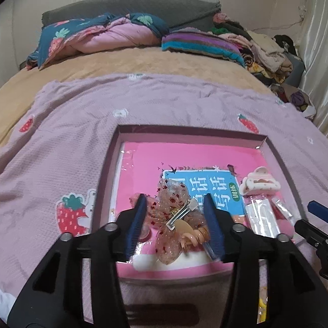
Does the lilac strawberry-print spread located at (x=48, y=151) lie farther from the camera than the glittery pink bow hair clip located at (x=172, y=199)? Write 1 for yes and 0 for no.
1
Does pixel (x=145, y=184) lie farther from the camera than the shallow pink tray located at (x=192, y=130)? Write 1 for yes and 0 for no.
0
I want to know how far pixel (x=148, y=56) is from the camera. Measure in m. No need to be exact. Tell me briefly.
In camera coordinates, pixel (x=148, y=56) has a depth of 0.68 m.
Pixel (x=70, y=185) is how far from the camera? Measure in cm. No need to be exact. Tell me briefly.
Pixel (x=70, y=185) has a depth from the camera of 20 cm.
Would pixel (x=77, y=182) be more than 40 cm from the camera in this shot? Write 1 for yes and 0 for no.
0
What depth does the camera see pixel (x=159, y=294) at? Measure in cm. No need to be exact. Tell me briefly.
The estimated depth of pixel (x=159, y=294) from the camera is 13 cm.
